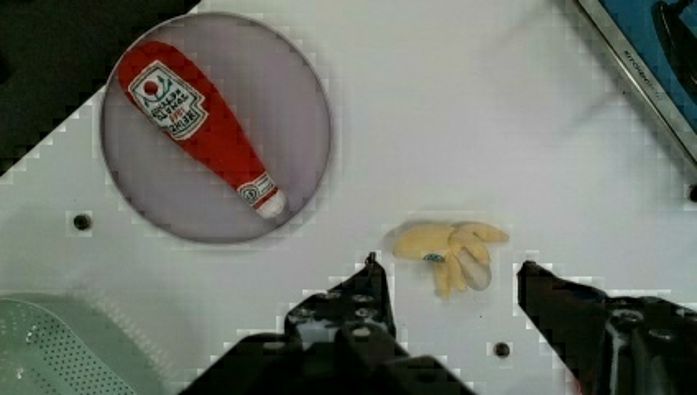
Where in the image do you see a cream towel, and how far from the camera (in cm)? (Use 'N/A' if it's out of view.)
N/A
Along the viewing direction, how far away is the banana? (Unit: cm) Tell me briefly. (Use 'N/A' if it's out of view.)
I'd estimate 56 cm.
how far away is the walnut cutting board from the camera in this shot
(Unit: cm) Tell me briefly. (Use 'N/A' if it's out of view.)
N/A
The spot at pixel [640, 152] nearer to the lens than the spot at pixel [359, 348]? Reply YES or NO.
NO.
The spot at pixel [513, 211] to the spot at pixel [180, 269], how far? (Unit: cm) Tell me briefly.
It's about 38 cm.
